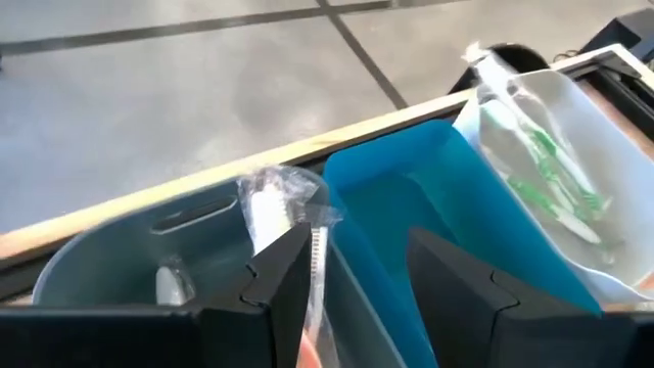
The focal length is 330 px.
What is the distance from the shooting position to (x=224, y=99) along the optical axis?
1.392 metres

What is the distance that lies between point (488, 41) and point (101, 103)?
2.259 meters

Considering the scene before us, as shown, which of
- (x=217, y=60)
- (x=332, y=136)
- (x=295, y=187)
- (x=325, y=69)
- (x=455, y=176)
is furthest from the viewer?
(x=325, y=69)

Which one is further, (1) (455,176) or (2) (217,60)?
(2) (217,60)

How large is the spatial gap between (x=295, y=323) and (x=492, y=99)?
253 mm

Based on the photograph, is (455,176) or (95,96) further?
(95,96)

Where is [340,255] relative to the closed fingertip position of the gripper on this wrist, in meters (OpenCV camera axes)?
(-0.003, 0.023, 0.094)

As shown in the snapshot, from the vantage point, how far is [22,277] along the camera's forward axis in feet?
0.631

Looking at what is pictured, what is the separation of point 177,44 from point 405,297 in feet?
5.275

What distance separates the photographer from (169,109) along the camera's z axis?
4.255ft

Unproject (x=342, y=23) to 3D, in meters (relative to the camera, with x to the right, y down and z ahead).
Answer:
(0.080, -0.938, 1.889)

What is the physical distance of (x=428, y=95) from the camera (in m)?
1.750

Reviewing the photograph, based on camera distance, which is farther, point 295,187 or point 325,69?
point 325,69

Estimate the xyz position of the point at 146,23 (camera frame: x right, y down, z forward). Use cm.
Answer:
(-83.5, -75.1, 150.3)

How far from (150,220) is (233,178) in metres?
0.046

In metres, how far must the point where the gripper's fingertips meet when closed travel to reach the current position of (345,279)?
0.100

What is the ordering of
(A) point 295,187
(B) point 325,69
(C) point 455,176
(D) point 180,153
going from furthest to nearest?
(B) point 325,69
(D) point 180,153
(C) point 455,176
(A) point 295,187

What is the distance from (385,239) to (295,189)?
120mm

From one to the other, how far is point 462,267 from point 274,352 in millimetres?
44

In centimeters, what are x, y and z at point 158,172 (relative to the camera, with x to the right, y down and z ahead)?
(-59.6, -5.1, 115.6)

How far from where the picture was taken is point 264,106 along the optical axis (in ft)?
4.686

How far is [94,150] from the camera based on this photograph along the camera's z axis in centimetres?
113.3

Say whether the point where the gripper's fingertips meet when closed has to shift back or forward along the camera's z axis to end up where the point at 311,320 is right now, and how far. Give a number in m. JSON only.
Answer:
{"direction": "forward", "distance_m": 0.076}

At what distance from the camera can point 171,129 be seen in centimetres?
125.5

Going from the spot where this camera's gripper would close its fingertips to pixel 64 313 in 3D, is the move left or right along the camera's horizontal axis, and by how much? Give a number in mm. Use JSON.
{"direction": "left", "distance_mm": 38}

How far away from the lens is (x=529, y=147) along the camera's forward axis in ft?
0.925

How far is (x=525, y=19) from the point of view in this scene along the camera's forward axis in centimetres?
248.9
